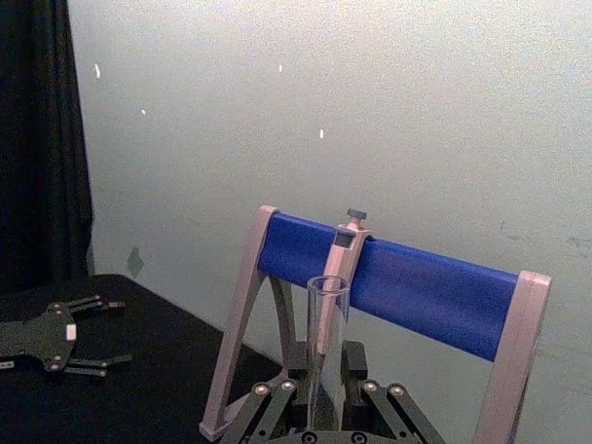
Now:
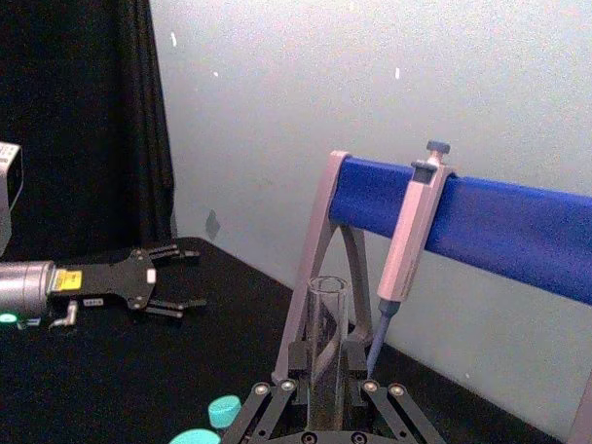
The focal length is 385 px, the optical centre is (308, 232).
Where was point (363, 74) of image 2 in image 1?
[290, 131]
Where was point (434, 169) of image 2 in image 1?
[354, 235]
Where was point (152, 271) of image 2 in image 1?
[72, 326]
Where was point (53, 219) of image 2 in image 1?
out of view
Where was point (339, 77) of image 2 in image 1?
[267, 131]
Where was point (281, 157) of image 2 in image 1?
[210, 200]
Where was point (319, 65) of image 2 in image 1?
[248, 118]
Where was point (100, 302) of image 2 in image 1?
[10, 364]
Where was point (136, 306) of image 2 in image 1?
[54, 367]
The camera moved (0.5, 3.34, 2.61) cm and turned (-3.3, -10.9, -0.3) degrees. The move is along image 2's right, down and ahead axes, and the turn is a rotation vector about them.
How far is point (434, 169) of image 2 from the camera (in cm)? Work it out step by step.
Match in image 1: (354, 235)
Lens distortion: small
With the camera's turn undone = (354, 235) rotated by (3.3, 10.9, 0.3) degrees = (431, 213)
Shift in y = 213 − 169 = 44 px
Pixels from centre = 213 − 232 = -19 px
Depth = (focal length × move down − pixels from centre × move ahead) ÷ shift = (385 × 3.34 − (-19) × 2.61) ÷ 44 = (1285.9 − (-49.59)) ÷ 44 = 1335.49 ÷ 44 = 30.4 cm
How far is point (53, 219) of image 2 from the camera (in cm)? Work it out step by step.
Match in image 1: out of view, so can't triangulate
Depth ≈ 89.5 cm
